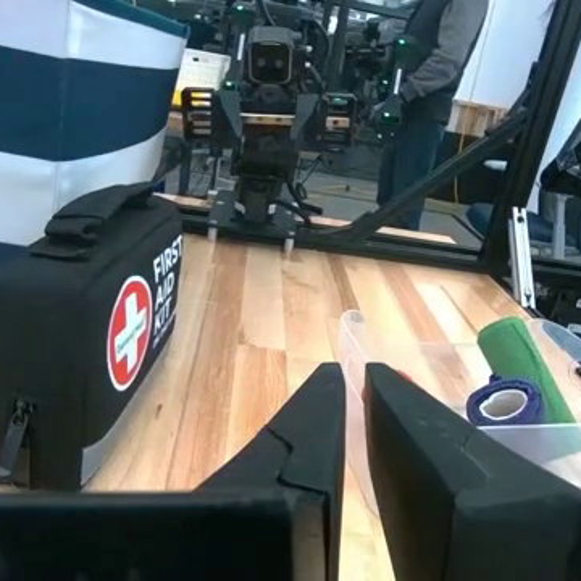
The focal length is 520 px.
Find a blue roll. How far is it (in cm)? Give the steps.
Position in the image: (504, 404)
Opposite edges: (467, 402), (542, 397)
Size in pixels = sqrt((542 - 467)^2 + (402 - 397)^2) = 75 px
Physical size: about 4.1 cm
Distance from the camera = focal length * physical size / size in pixels = 520 * 4.1 / 75 = 28.4 cm
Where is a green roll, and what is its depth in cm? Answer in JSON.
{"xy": [514, 360], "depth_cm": 39.3}
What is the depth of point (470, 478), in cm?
6.1
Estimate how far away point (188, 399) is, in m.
0.395
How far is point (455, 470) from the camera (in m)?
0.062
